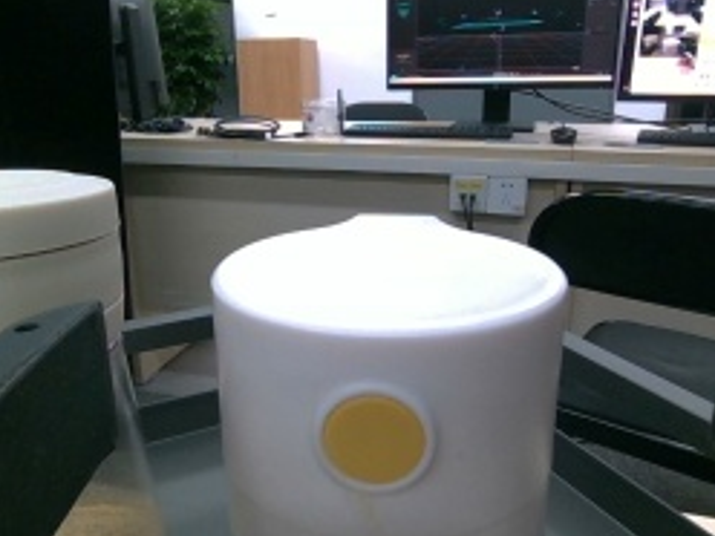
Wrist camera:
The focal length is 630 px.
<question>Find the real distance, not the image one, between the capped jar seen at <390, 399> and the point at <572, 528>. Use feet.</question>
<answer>0.7 ft</answer>
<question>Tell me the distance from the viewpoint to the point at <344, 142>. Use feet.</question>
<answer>5.0 ft</answer>
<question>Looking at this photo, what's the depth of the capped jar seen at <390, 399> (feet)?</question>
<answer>0.3 ft</answer>
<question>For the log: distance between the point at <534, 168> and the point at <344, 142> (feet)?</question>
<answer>1.5 ft</answer>
